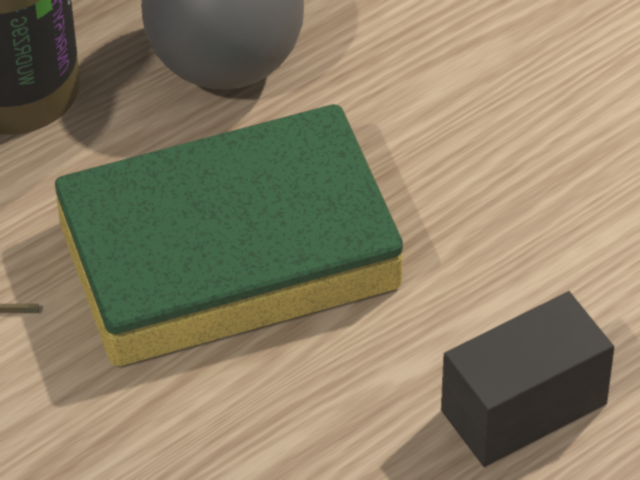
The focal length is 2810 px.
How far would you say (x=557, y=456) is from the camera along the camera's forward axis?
90.0cm

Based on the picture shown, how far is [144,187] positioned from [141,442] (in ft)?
0.29

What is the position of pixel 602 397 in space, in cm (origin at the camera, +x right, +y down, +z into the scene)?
(9.1, 5.1, 90.7)

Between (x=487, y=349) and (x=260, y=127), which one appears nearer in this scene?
(x=487, y=349)

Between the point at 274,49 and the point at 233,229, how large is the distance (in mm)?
75

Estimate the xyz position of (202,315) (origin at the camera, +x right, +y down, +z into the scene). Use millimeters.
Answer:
(-38, 25, 914)

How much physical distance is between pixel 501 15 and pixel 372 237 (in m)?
0.13

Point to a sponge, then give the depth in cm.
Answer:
[228,234], 92.5 cm

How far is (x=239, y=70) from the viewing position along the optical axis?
965 mm

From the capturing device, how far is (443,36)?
1.01m

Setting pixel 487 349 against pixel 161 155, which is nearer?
pixel 487 349

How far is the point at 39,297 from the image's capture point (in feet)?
3.08

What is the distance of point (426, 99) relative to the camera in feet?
3.25

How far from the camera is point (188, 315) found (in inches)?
35.95

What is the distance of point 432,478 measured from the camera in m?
0.90

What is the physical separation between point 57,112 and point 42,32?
4.4 centimetres

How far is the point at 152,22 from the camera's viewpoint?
0.97 meters
